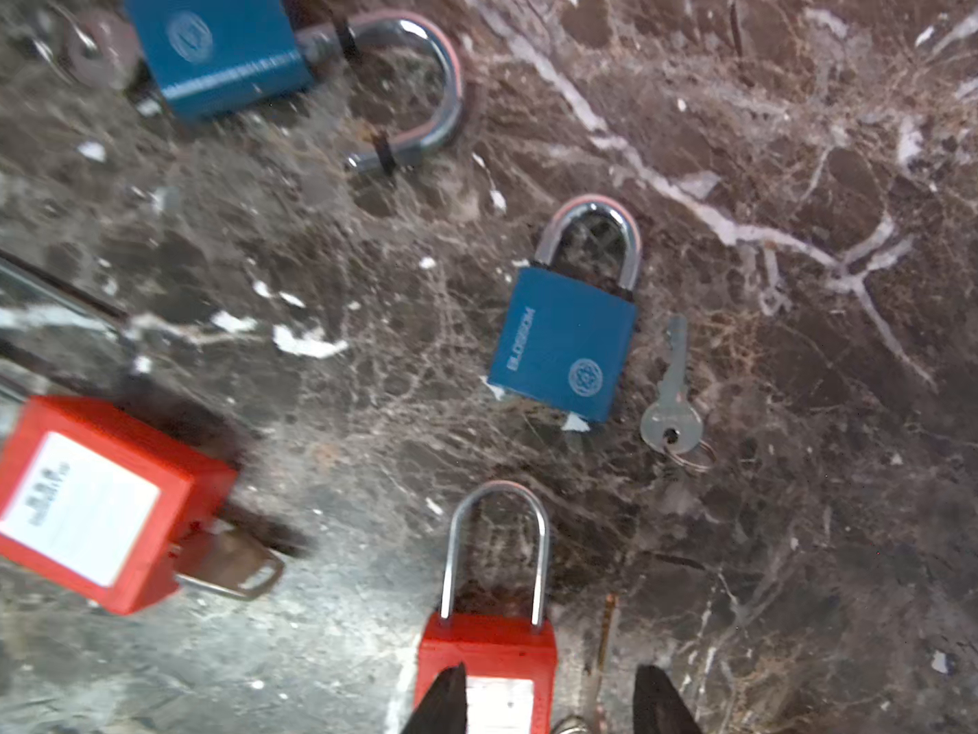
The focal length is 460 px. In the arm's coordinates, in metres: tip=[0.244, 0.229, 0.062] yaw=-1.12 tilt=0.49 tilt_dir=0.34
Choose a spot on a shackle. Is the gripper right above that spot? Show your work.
Shackle: pixel (490, 487)
Spot straight below the gripper: (532, 604)
Offset right in the picture ≈ -0.012 m
Offset up in the picture ≈ 0.033 m
Picture right, in the arm's axes = (cos(yaw), sin(yaw)) = (cos(-1.12), sin(-1.12)) = (0.436, -0.900)
Picture up, in the arm's axes = (-sin(yaw), cos(yaw)) = (0.900, 0.436)
Move = offset right × picture right + offset up × picture up = -0.012 × (0.436, -0.900) + 0.033 × (0.900, 0.436) = (0.024, 0.025) m
New position = tip + move = (0.244, 0.229) + (0.024, 0.025) = (0.268, 0.254) m
Length of the move = √(0.024² + 0.025²) = 0.035 m
Lined up (within 0.02 m)? 0.035 ≥ 0.02, so no
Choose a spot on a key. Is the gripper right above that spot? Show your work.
Key: pixel (673, 424)
Spot straight below the gripper: (532, 604)
Offset right in the picture ≈ 0.045 m
Offset up in the picture ≈ 0.050 m
Picture right, in the arm's axes = (cos(yaw), sin(yaw)) = (cos(-1.12), sin(-1.12)) = (0.436, -0.900)
Picture up, in the arm's axes = (-sin(yaw), cos(yaw)) = (0.900, 0.436)
Move = offset right × picture right + offset up × picture up = 0.045 × (0.436, -0.900) + 0.050 × (0.900, 0.436) = (0.065, -0.019) m
New position = tip + move = (0.244, 0.229) + (0.065, -0.019) = (0.309, 0.210) m
Length of the move = √(0.065² + (-0.019)²) = 0.068 m
Lined up (within 0.02 m)? 0.068 ≥ 0.02, so no
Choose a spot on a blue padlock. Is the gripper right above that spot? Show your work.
Blue padlock: pixel (225, 55)
Spot straight below the gripper: (532, 604)
Offset right in the picture ≈ -0.082 m
Offset up in the picture ≈ 0.144 m
Picture right, in the arm's axes = (cos(yaw), sin(yaw)) = (cos(-1.12), sin(-1.12)) = (0.436, -0.900)
Picture up, in the arm's axes = (-sin(yaw), cos(yaw)) = (0.900, 0.436)
Move = offset right × picture right + offset up × picture up = -0.082 × (0.436, -0.900) + 0.144 × (0.900, 0.436) = (0.094, 0.137) m
New position = tip + move = (0.244, 0.229) + (0.094, 0.137) = (0.338, 0.366) m
Length of the move = √(0.094² + 0.137²) = 0.166 m
Lined up (within 0.02 m)? 0.166 ≥ 0.02, so no
